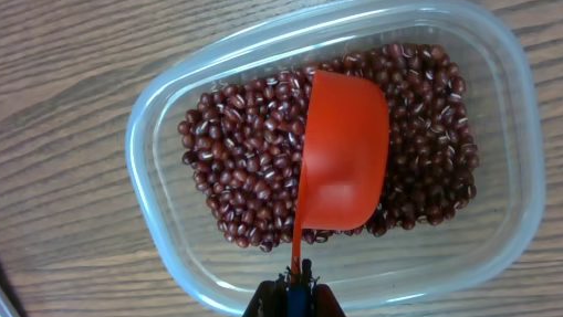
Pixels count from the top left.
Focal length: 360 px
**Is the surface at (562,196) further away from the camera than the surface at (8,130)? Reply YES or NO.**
NO.

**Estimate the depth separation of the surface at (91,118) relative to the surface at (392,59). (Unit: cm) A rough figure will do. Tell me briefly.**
Roughly 8 cm farther from the camera.

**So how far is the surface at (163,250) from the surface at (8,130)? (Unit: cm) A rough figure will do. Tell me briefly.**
I get 17 cm.

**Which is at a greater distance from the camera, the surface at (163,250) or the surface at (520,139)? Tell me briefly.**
The surface at (520,139).

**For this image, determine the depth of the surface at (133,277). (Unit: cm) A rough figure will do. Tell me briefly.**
It's roughly 26 cm from the lens.

